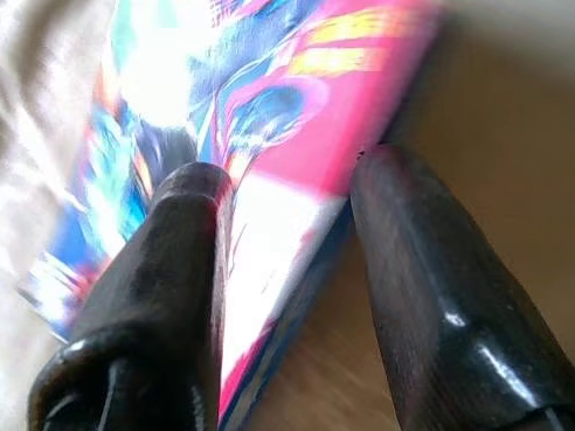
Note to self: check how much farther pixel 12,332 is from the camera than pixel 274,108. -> 11.9 centimeters
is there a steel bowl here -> no
